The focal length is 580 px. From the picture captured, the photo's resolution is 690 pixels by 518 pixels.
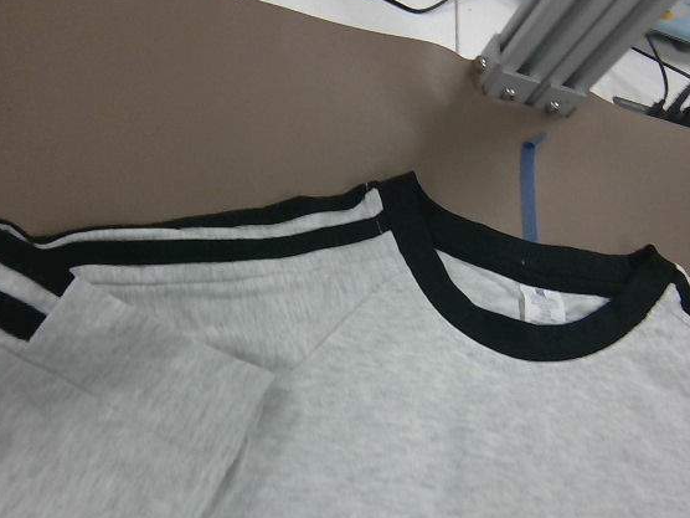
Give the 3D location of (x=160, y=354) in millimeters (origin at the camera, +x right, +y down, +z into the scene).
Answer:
(-78, 41, 247)

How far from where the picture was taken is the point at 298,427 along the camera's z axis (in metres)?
0.250

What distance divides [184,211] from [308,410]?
0.367ft

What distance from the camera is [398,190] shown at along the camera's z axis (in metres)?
0.309

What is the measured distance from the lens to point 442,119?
0.352m

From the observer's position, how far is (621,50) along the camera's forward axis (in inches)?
12.81

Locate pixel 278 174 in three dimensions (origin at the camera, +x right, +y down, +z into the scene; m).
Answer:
(-0.035, -0.044, 0.304)

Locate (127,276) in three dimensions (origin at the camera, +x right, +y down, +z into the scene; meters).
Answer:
(-0.095, 0.008, 0.256)

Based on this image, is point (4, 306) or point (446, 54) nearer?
point (4, 306)

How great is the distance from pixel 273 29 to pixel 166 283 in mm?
173

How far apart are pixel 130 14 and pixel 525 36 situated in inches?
8.66

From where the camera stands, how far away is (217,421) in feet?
0.789

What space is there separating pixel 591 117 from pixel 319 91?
0.192 metres

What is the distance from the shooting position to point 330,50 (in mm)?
350

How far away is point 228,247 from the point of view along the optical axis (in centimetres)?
27.4

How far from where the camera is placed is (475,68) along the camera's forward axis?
37.1 centimetres

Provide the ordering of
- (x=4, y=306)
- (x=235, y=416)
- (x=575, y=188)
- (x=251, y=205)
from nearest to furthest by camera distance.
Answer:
1. (x=4, y=306)
2. (x=235, y=416)
3. (x=251, y=205)
4. (x=575, y=188)

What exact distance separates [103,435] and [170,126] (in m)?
0.153

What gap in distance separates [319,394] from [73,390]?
101mm

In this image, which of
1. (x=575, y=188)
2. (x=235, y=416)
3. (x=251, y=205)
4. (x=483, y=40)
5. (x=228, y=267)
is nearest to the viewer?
(x=235, y=416)

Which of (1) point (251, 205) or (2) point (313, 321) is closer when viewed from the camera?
(2) point (313, 321)

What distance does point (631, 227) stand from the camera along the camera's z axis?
362 mm

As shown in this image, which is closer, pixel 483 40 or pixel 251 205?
pixel 251 205
